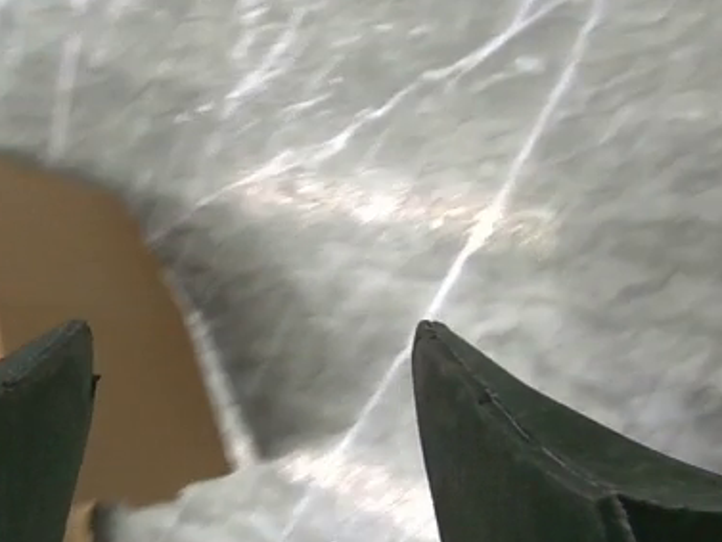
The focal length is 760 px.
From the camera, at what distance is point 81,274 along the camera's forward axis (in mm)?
237

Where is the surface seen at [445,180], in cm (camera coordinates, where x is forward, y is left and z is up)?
(24.4, -2.6, 2.9)

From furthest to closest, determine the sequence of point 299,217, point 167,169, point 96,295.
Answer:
point 167,169
point 299,217
point 96,295

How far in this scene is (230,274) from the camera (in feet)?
0.908

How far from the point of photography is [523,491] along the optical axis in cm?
8.3

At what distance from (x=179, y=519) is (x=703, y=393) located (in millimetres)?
185

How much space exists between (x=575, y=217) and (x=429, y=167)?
48mm

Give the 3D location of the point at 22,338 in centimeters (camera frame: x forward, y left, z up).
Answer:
(19.8, 9.3, -1.9)

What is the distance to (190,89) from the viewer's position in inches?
11.33

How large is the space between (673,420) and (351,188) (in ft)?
0.391

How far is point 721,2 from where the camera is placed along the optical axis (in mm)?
214

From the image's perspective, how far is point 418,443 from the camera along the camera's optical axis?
0.244 meters

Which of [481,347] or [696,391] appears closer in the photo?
[696,391]

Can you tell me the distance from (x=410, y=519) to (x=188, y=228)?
0.433ft

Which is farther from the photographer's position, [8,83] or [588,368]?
[8,83]

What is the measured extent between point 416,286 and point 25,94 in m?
0.207

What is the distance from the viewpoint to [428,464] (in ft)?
0.451

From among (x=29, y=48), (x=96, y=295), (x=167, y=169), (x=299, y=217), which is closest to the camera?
(x=96, y=295)

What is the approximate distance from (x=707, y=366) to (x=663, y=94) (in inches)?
2.98

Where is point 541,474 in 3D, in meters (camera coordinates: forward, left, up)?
(0.079, -0.018, -0.020)

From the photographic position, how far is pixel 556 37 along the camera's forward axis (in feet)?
0.761

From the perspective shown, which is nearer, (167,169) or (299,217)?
(299,217)

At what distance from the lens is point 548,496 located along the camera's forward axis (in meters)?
0.076
